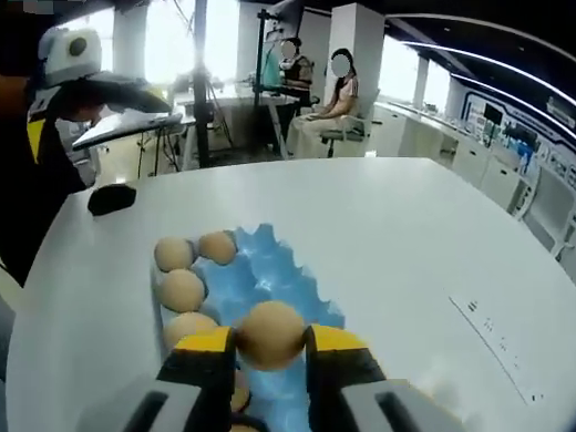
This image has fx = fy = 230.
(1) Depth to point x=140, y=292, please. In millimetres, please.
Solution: 206mm
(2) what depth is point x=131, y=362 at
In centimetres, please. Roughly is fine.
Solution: 14cm
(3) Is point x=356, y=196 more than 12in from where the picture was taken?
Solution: Yes
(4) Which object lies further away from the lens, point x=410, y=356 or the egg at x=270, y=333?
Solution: Point x=410, y=356
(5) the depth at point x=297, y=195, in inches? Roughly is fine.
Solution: 16in
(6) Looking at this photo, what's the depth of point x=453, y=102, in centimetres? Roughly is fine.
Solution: 475cm
